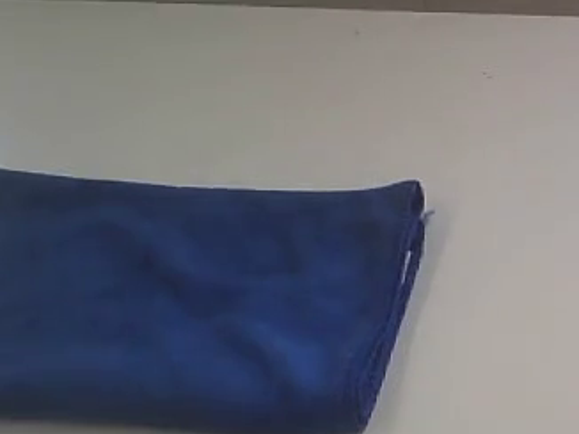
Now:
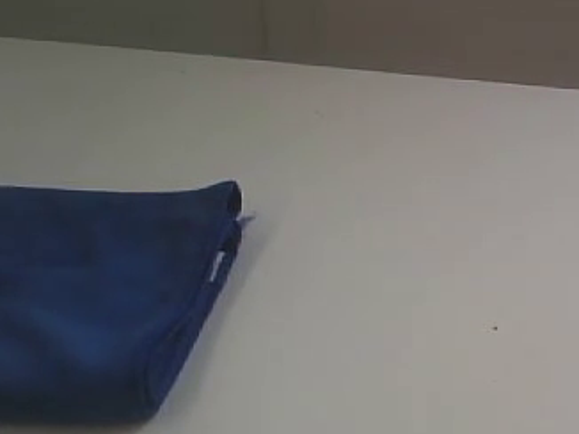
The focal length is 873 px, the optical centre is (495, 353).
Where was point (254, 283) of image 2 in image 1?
[439, 284]
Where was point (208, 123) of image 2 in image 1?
[385, 97]
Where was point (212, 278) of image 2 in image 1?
[403, 281]
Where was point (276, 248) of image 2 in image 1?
[456, 242]
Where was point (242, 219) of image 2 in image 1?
[425, 216]
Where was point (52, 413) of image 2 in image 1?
[280, 429]
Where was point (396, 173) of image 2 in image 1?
[567, 146]
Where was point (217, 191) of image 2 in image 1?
[401, 190]
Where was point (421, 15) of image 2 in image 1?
out of view
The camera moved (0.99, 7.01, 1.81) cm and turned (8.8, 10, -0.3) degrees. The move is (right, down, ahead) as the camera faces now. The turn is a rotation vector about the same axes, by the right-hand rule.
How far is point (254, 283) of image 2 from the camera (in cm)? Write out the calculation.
Same point in image 1: (439, 284)
Lens distortion: small
Without the rotation = (439, 284) rotated by (-8.8, -10, 0.3) degrees = (282, 418)
Parallax in y = 418 - 283 = 135 px
Pixels from centre = 418 - 353 = 65 px
Depth = (focal length · move down - pixels from centre · move ahead) / parallax = (873 · 7.01 - 65 · 1.81) / 135 = (6119.73 - 117.65) / 135 = 6002.08 / 135 = 44.5 cm
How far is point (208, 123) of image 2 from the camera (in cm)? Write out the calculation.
Same point in image 1: (385, 97)
Lens distortion: small
Without the rotation = (385, 97) rotated by (-8.8, -10, 0.3) degrees = (232, 230)
Parallax in y = 230 - 123 = 107 px
Pixels from centre = 230 - 353 = -123 px
Depth = (focal length · move down - pixels from centre · move ahead) / parallax = (873 · 7.01 - (-123) · 1.81) / 107 = (6119.73 - (-222.63)) / 107 = 6342.36 / 107 = 59.3 cm
